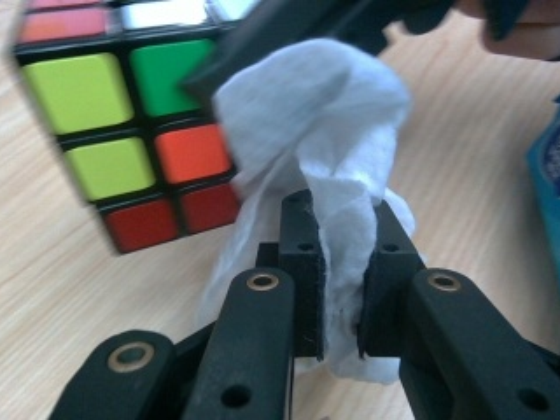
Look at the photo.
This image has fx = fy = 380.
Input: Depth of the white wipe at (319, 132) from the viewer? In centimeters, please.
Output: About 7.9 centimeters
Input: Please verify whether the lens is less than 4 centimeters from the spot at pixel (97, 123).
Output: No
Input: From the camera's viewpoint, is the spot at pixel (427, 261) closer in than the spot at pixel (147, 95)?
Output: No
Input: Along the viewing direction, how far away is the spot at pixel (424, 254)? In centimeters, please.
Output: About 16.4 centimeters
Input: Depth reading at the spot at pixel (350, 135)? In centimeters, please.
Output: About 8.0 centimeters
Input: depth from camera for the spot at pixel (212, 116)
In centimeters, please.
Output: About 8.3 centimeters
